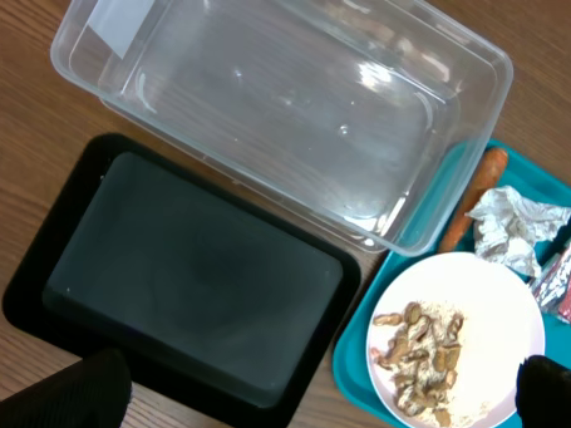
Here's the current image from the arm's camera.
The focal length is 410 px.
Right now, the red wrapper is 15.7 inches from the gripper tips.
